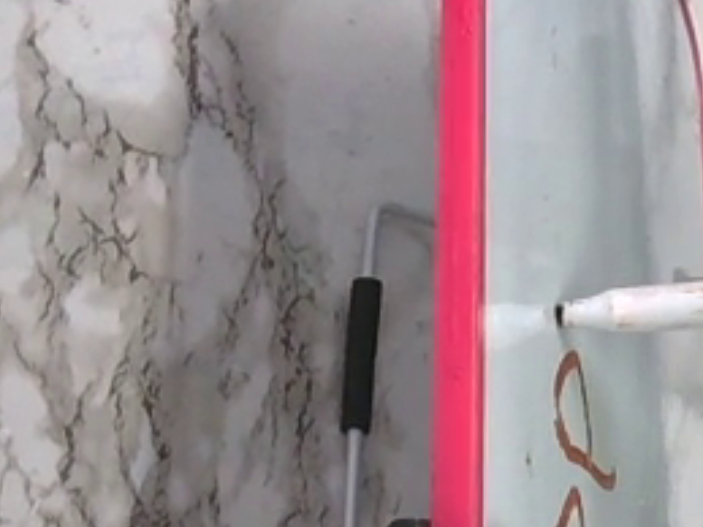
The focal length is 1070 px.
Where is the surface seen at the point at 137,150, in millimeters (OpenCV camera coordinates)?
(-64, -33, 347)

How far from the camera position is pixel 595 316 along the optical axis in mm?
189

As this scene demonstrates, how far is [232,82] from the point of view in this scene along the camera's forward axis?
0.373m

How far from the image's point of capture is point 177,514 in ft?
1.014

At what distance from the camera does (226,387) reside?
0.331 metres

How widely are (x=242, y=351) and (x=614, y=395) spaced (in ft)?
0.464

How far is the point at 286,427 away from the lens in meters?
0.335

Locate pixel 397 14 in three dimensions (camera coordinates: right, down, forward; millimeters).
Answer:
(19, -92, 418)

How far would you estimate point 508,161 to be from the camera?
0.175m

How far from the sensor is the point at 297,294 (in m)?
0.354

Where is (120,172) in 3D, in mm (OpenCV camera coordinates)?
(-69, -26, 342)

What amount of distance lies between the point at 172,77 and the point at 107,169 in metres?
0.042

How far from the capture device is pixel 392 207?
0.383 meters

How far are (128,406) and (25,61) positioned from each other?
10.8 cm

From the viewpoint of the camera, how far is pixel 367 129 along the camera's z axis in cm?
39.1

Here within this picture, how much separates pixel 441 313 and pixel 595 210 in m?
0.096
